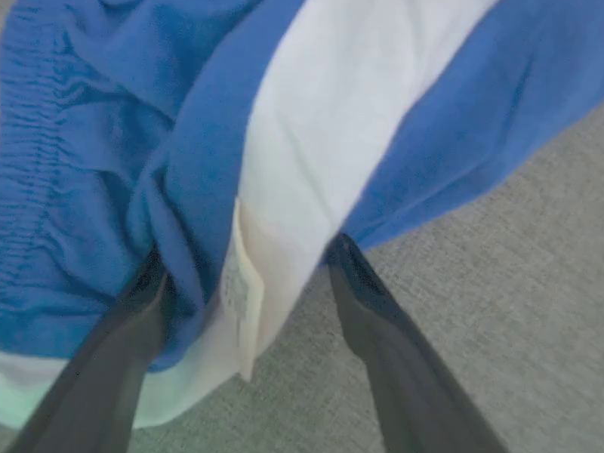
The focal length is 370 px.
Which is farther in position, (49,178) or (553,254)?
(553,254)

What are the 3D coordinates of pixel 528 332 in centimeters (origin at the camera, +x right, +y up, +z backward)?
(7.0, -3.3, -12.7)

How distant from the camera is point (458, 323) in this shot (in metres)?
0.124

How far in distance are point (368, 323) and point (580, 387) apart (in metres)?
0.086

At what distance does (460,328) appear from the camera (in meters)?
0.124

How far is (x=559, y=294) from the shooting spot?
0.131 m

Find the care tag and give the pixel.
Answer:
[244,300]

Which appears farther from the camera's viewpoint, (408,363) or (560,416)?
(560,416)

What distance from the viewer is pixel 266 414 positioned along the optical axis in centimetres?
11.1

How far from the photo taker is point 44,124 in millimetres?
105

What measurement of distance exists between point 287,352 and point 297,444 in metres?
0.027

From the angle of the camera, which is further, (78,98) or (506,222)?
(506,222)

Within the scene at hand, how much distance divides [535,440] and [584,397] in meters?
0.021

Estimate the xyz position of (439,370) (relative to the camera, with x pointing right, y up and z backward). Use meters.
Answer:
(0.026, -0.028, -0.076)

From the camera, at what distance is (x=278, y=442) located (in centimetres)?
11.1

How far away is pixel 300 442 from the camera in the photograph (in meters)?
0.112

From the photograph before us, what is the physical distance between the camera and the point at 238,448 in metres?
0.108
